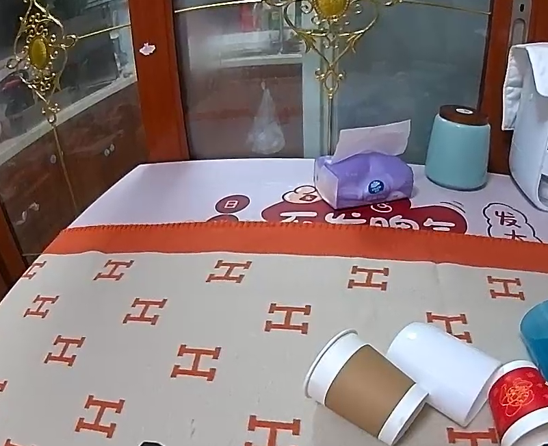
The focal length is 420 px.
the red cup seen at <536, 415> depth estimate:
235 mm
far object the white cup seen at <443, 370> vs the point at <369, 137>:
The point at <369, 137>
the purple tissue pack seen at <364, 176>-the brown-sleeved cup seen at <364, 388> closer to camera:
The brown-sleeved cup
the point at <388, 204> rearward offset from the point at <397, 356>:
322 mm
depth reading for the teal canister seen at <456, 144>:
651 mm
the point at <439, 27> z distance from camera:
696 mm
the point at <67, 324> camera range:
470 mm
